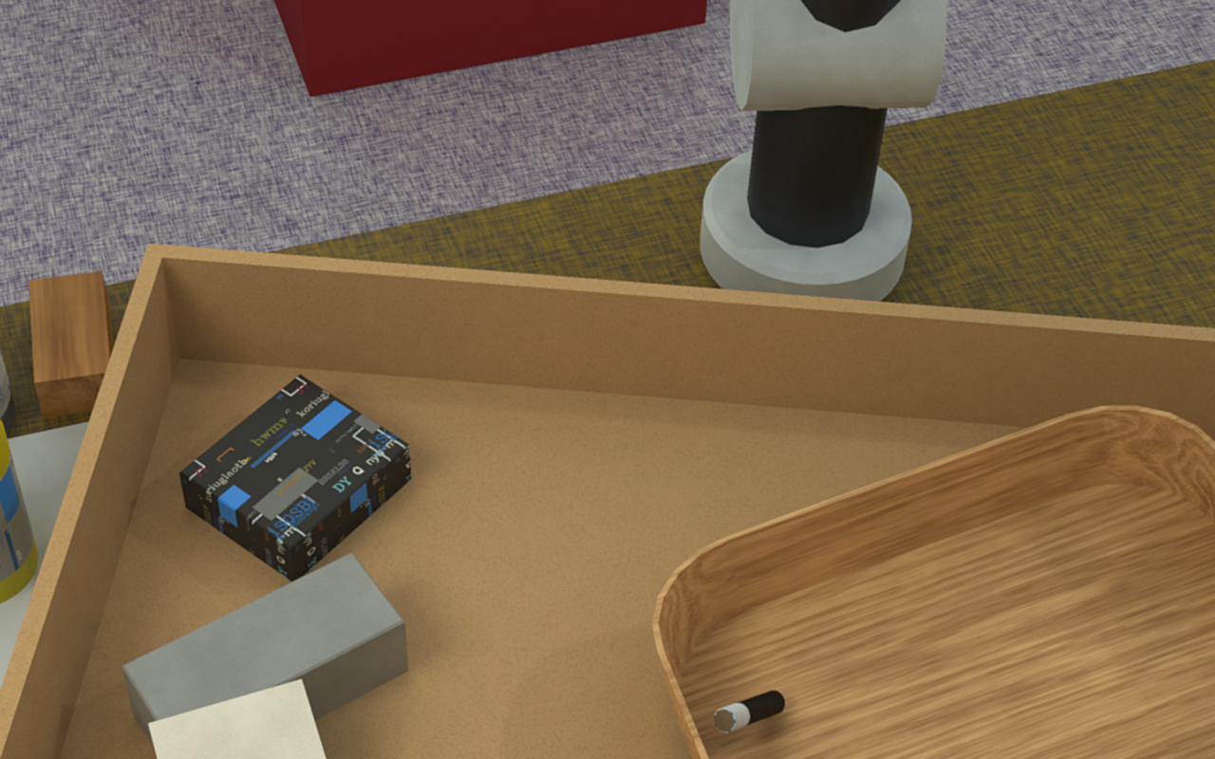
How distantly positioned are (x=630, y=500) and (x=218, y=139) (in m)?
1.293

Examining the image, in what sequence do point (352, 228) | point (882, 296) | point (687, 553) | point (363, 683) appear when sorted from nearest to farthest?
point (363, 683)
point (687, 553)
point (882, 296)
point (352, 228)

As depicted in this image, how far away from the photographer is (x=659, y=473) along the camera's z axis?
40.23 inches

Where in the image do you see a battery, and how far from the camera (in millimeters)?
[749, 711], 878 millimeters

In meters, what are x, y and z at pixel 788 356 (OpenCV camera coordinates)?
(0.089, -0.011, 1.026)

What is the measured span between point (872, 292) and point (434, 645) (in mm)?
312

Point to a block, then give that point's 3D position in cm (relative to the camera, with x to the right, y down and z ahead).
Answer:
(69, 341), at (-26.8, -1.9, 103.8)

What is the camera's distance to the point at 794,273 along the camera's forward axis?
1.076 metres

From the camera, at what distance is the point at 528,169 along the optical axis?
2177 millimetres

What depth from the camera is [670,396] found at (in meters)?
1.055

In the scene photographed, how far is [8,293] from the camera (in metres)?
2.029

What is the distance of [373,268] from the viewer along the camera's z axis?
1.010 metres

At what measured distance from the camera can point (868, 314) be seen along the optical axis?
1.001 m

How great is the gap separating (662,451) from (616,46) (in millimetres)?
1351

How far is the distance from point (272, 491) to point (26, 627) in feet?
0.484

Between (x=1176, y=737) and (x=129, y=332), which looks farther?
(x=129, y=332)

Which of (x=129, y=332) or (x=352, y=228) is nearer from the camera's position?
(x=129, y=332)

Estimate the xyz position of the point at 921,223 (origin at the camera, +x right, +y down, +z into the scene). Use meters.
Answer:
(0.174, -0.087, 1.155)

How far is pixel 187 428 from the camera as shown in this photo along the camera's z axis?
103.2 cm
